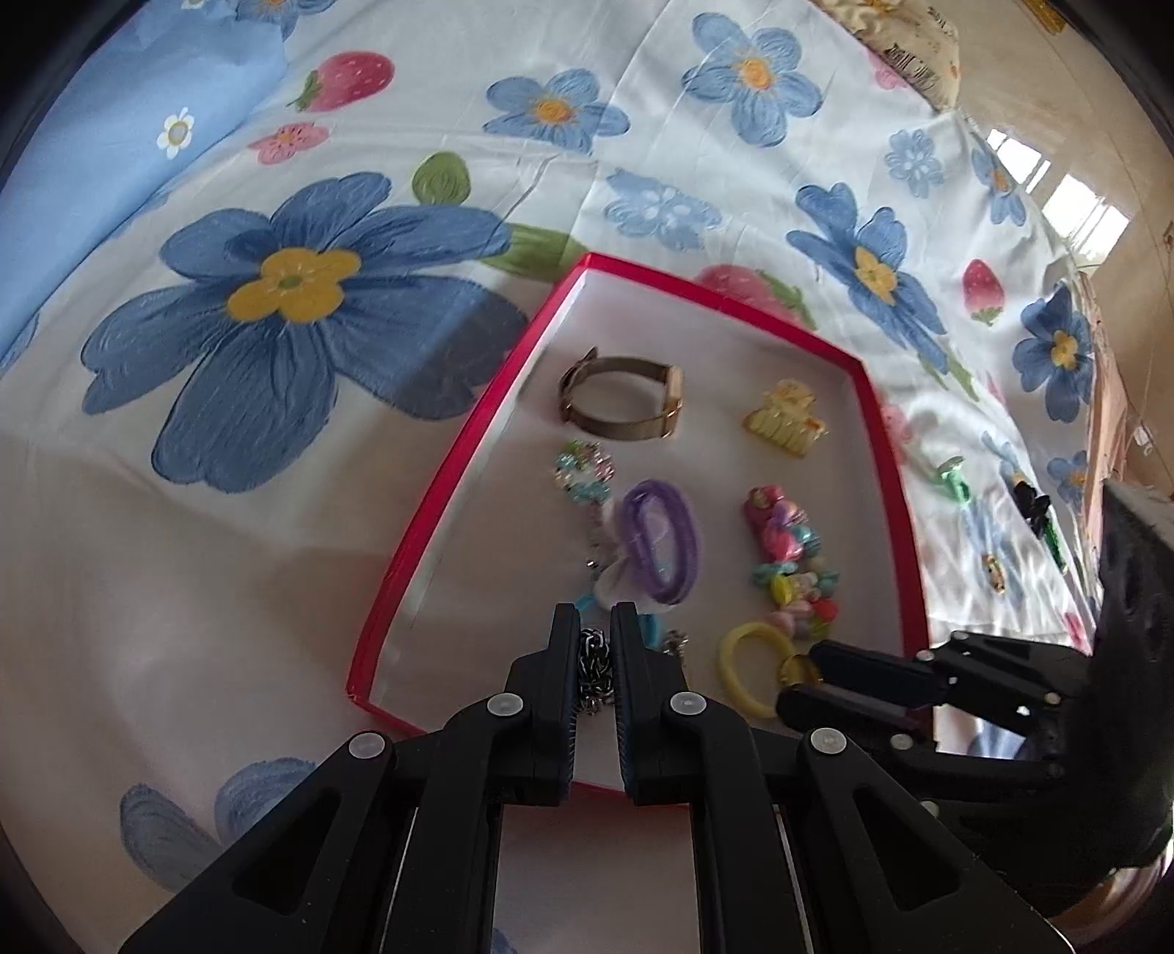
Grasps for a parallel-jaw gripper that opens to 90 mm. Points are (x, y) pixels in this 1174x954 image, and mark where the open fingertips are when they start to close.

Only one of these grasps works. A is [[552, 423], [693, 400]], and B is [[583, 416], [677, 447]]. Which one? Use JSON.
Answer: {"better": "A", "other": "slips"}

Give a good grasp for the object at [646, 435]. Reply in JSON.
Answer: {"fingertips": [[631, 385], [638, 463]]}

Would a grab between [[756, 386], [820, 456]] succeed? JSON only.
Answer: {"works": true}

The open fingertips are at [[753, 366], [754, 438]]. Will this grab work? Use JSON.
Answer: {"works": false, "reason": "slips"}

